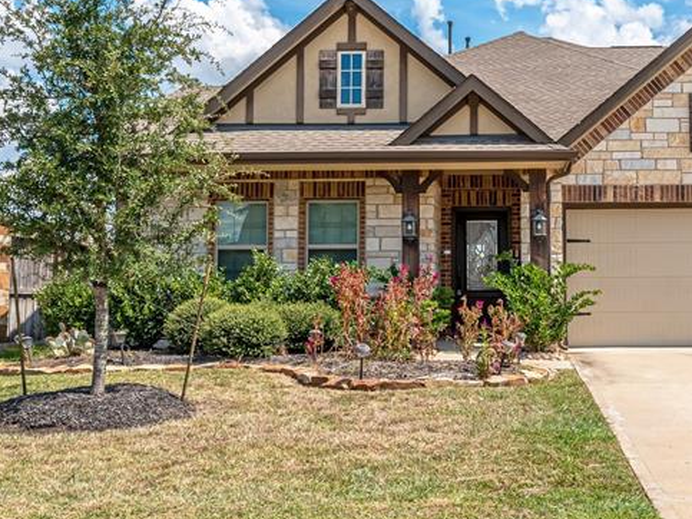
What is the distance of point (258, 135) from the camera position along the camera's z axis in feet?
48.7

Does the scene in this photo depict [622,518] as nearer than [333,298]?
Yes

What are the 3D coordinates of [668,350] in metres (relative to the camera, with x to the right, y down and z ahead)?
(5.32, 1.52, 12.78)

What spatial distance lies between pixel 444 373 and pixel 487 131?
16.7 ft

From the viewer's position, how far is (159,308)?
42.9 feet

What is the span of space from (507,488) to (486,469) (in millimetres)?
451

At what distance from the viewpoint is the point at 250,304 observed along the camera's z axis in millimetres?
12596

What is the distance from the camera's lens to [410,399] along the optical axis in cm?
866

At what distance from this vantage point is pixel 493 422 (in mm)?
7273

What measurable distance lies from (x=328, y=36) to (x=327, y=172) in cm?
285

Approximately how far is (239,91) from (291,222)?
2.80m

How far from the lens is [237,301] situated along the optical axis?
536 inches

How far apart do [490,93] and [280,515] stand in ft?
32.1

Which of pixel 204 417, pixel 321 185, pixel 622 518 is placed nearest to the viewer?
pixel 622 518

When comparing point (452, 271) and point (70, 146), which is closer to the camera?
point (70, 146)

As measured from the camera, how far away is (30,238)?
834cm

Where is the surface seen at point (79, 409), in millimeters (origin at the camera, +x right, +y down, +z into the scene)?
(-2424, 1377, 8103)

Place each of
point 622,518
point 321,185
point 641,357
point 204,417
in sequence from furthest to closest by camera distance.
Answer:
point 321,185 > point 641,357 > point 204,417 > point 622,518

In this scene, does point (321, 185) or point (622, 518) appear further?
point (321, 185)

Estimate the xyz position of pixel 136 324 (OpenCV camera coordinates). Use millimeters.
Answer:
(-3115, 972, 13066)

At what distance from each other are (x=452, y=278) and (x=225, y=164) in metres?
6.61

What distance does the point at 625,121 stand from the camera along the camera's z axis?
44.4 ft

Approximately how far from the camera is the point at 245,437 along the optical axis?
23.3ft
